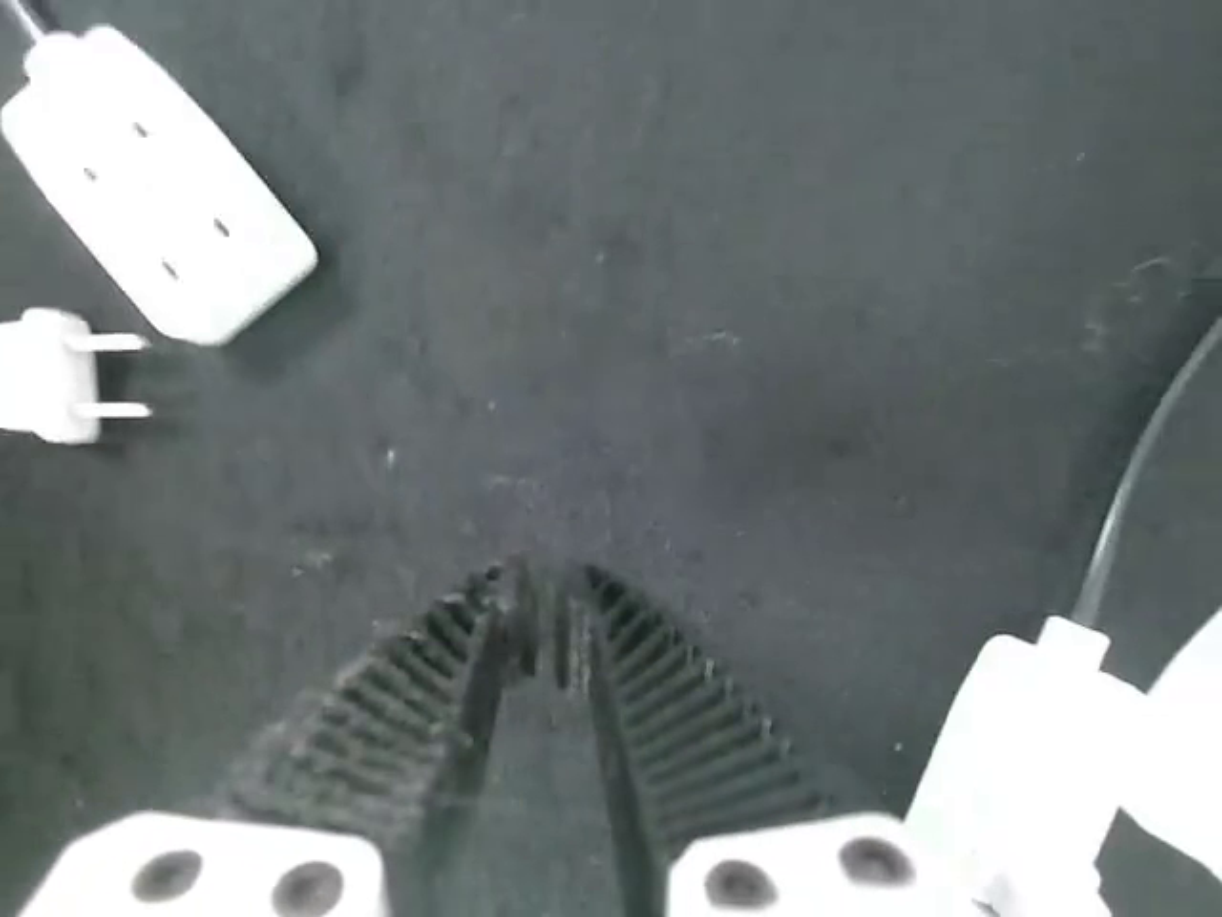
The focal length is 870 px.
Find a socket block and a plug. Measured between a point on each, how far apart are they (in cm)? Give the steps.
Socket block: at (161, 180), depth ≈ 15.6 cm
Plug: at (48, 377), depth ≈ 16.4 cm
Offset in the image plane ≈ 4.3 cm
Depth offset = 16.4 − 15.6 = 0.8 cm
Straight-line distance = √(offset in the image plane² + depth offset²) = √(4.3² + 0.8²) = 4.4 cm
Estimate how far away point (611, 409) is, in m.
0.175
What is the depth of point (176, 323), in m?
0.166
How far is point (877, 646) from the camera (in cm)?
18.2
